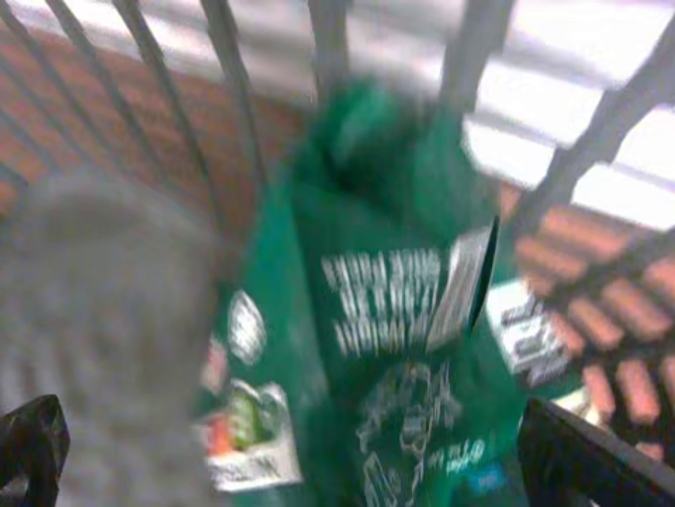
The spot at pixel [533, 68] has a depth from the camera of 10.4 centimetres.
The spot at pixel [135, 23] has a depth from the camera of 14.4 centimetres.
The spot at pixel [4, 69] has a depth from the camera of 21.2 centimetres.
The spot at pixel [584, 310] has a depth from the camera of 18.8 centimetres.
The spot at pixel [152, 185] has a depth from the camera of 29.6 centimetres.
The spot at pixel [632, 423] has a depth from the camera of 18.6 centimetres.
